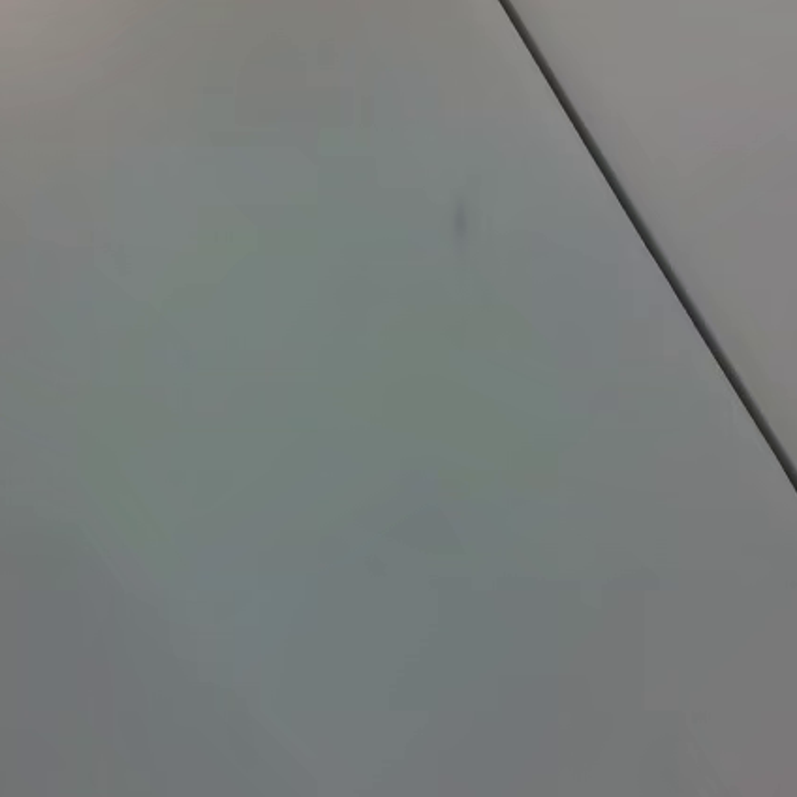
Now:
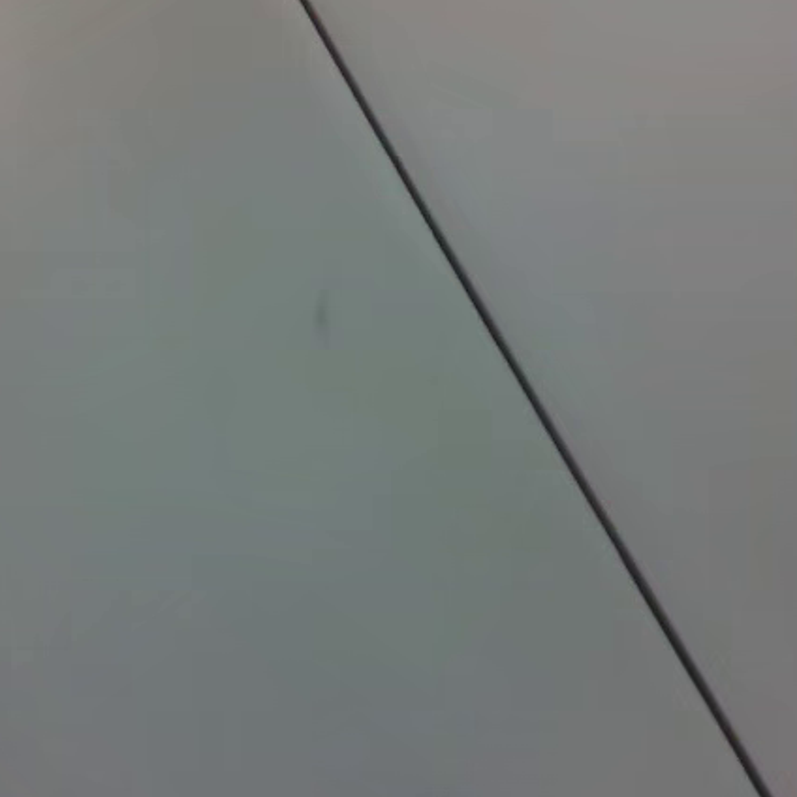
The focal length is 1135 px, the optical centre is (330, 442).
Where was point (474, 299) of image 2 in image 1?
[621, 204]
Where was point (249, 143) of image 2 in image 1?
[383, 45]
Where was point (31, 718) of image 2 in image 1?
[170, 619]
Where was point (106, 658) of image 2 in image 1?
[244, 562]
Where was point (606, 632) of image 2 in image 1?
[763, 547]
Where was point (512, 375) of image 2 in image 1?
[662, 281]
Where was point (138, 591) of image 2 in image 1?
[275, 496]
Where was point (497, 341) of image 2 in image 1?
[645, 247]
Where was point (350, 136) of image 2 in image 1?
[489, 36]
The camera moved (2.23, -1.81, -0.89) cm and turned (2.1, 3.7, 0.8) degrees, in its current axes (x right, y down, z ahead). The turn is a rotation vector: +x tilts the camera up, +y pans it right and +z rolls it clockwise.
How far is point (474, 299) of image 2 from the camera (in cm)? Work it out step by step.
Match in image 1: (621, 204)
Lens distortion: small
With the camera's turn undone = (621, 204) rotated by (-2.1, -3.7, -0.8) degrees = (539, 247)
Parallax in x = 539 − 474 = 65 px
Pixels from centre = 539 − 330 = 209 px
Depth = (focal length × move right − pixels from centre × move ahead) / parallax = (1135 × 2.23 − 209 × (-0.89)) / 65 = (2531.05 − (-186.01)) / 65 = 2717.06 / 65 = 41.8 cm
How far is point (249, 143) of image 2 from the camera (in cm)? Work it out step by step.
Match in image 1: (383, 45)
Lens distortion: small
With the camera's turn undone = (383, 45) rotated by (-2.1, -3.7, -0.8) degrees = (304, 91)
Parallax in x = 304 − 249 = 55 px
Pixels from centre = 304 − 330 = -26 px
Depth = (focal length × move right − pixels from centre × move ahead) / parallax = (1135 × 2.23 − (-26) × (-0.89)) / 55 = (2531.05 − 23.14) / 55 = 2507.91 / 55 = 45.6 cm
